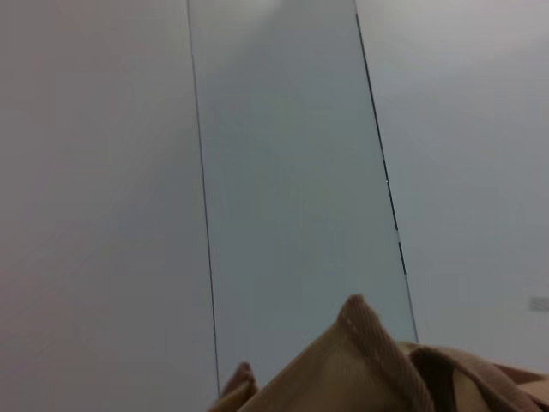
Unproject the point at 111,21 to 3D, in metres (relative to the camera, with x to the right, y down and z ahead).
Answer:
(-0.193, -0.230, 0.648)

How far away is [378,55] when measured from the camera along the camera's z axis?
1.048m

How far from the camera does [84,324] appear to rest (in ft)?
1.675

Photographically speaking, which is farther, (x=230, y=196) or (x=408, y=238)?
(x=408, y=238)

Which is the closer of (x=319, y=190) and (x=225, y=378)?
(x=225, y=378)

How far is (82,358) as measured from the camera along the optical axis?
19.67 inches

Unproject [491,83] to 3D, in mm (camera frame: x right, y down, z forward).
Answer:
(373, -209, 882)

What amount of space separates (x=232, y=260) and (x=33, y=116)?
0.942ft

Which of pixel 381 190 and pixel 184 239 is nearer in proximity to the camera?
pixel 184 239

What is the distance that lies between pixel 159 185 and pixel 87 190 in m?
0.095

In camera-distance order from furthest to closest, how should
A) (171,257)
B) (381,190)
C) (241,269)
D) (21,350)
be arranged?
(381,190)
(241,269)
(171,257)
(21,350)

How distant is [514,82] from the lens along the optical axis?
2.814 feet

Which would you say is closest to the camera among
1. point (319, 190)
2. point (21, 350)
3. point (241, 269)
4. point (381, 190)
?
point (21, 350)

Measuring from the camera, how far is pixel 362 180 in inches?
36.83

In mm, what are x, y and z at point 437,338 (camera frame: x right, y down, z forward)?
(279, 217, 874)

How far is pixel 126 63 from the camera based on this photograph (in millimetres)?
646

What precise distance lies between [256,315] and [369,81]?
0.590m

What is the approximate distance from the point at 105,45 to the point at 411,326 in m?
0.649

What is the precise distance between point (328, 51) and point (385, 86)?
5.18 inches

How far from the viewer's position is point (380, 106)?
1027 millimetres

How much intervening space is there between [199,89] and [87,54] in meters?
0.171

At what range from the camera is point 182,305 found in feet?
1.969

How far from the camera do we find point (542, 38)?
83.8cm
